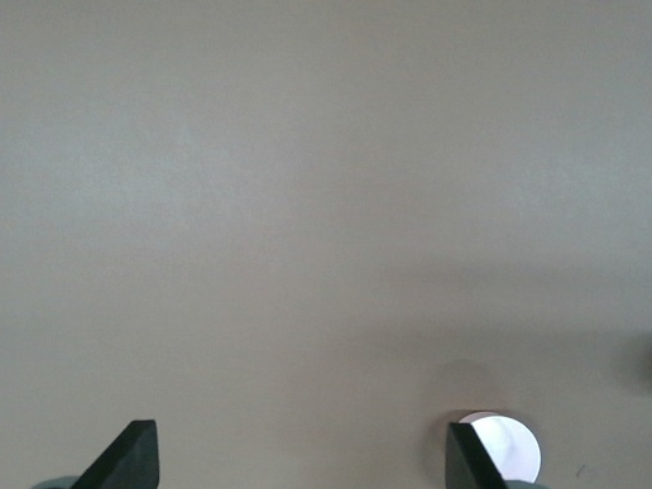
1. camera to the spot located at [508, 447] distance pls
63.1 centimetres.
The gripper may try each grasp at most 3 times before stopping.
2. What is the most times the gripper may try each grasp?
3 times
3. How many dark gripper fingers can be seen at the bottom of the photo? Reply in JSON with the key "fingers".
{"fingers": 2}
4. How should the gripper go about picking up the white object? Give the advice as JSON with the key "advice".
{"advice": "Centre the open fingers around it first, then close them gently on its sides."}
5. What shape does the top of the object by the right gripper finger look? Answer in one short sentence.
Its top looks round.
